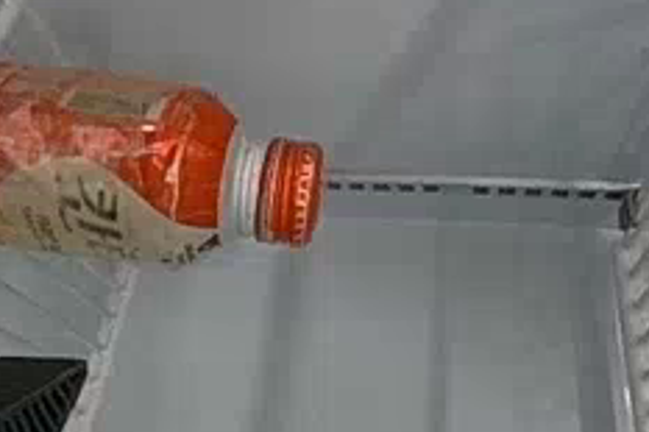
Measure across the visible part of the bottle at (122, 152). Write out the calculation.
Physical size ≈ 5.9 cm
Edges: (112, 255), (131, 78)
Apparent size = √((131 - 112)² + (255 - 78)²) = 178 px
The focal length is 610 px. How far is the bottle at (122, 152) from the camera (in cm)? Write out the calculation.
Depth = focal length · physical size / apparent size = 610 · 5.9 / 178 = 20.2 cm
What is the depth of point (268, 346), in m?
0.346
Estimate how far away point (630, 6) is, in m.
0.226
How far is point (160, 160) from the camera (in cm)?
18.6
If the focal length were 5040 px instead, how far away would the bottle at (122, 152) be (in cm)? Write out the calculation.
Depth = focal length · physical size / apparent size = 5040 · 5.9 / 178 = 167.1 cm
